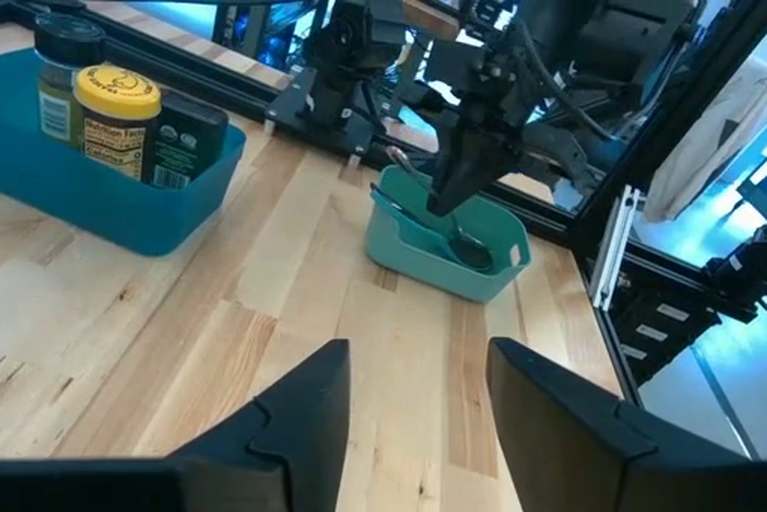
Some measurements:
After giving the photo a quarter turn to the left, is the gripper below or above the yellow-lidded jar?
above
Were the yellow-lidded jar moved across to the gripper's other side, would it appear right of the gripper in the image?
yes
